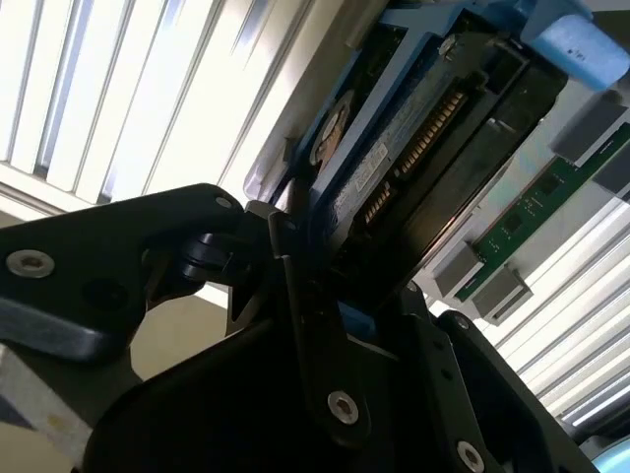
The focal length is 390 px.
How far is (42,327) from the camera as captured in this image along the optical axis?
6.2cm

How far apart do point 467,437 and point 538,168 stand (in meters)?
0.206

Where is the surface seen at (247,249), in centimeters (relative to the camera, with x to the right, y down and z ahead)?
(-1.9, 0.4, 11.1)

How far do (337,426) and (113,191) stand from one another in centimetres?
24.1

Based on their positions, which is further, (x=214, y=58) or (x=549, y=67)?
(x=214, y=58)

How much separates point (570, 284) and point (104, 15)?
0.347 m

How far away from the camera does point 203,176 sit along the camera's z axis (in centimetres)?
24.7

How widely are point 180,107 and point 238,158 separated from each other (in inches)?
1.71

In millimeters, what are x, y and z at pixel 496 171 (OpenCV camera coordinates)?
(44, -15, 92)

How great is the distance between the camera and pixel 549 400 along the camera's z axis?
35.4 centimetres

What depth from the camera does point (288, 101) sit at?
21.9cm

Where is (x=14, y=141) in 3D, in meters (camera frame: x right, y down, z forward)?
(-0.184, -0.057, 0.238)

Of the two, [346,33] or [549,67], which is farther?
[346,33]

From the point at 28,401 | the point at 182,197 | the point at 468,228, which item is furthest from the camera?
the point at 468,228

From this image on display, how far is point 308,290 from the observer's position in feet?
0.304

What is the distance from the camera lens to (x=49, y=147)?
0.787 ft

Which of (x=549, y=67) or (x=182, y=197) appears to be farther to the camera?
(x=182, y=197)

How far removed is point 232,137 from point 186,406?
0.192m

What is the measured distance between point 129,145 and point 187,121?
41 mm

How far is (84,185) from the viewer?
0.828 ft

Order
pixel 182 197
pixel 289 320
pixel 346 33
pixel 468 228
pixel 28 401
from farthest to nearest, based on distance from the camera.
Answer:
pixel 468 228
pixel 346 33
pixel 182 197
pixel 289 320
pixel 28 401

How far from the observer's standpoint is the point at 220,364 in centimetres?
7.3

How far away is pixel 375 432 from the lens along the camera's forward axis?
0.075 meters
